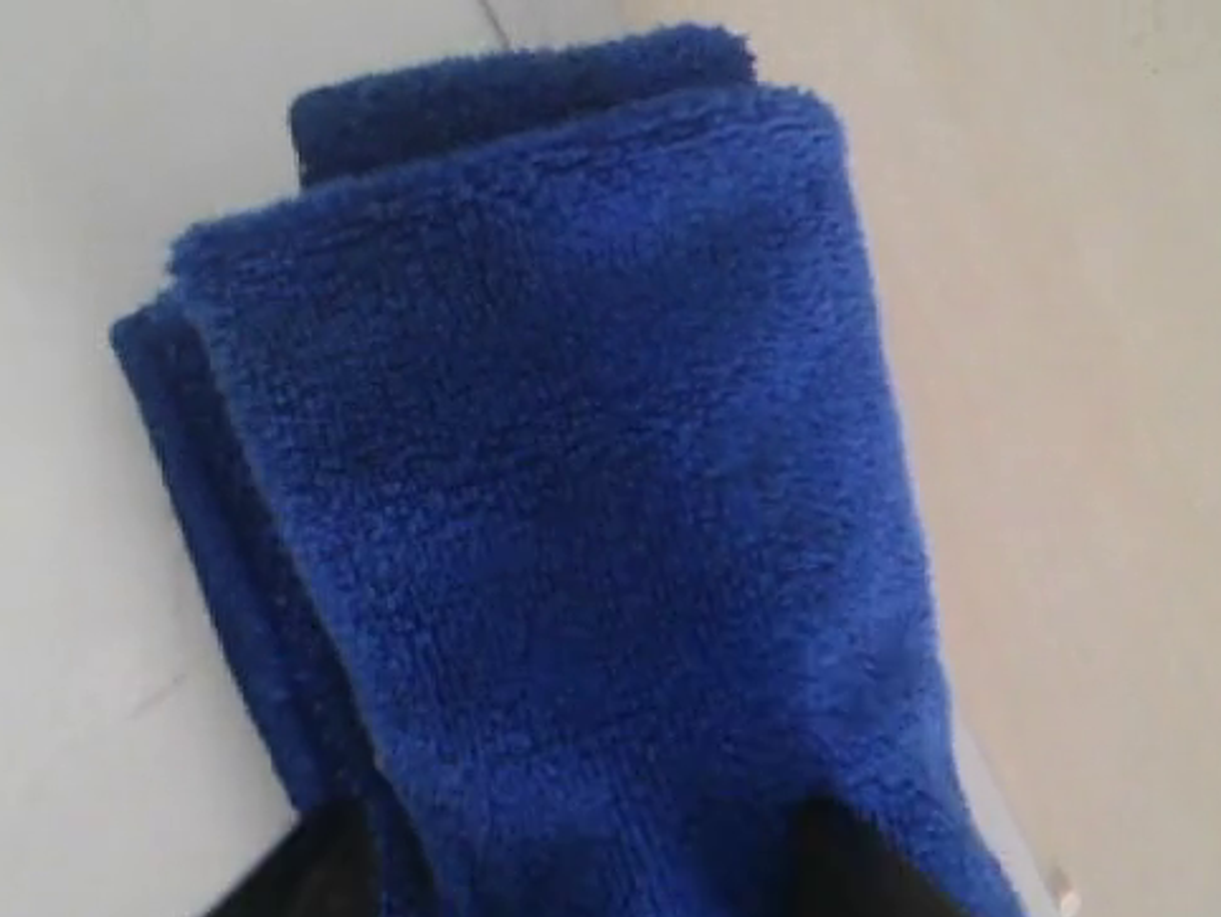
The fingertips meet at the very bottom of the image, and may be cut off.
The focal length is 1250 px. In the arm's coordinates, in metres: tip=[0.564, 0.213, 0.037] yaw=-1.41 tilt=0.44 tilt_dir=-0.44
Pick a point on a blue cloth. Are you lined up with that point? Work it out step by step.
Blue cloth: at (525, 429)
Where the gripper would land: (586, 889)
Error right in the image ~ -0.012 m
Error up in the image ~ 0.041 m
Image right, in the arm's axes = (cos(yaw), sin(yaw)) = (cos(-1.41), sin(-1.41)) = (0.160, -0.987)
Image up, in the arm's axes = (-sin(yaw), cos(yaw)) = (0.987, 0.160)
Move = error right * image right + error up * image up = -0.012 * (0.160, -0.987) + 0.041 * (0.987, 0.160) = (0.039, 0.018) m
Target = tip + move = (0.564, 0.213) + (0.039, 0.018) = (0.603, 0.231) m
Length of the move = sqrt(0.039**2 + 0.018**2) = 0.043 m
Lined up (within 0.02 m)? 0.043 >= 0.02, so no
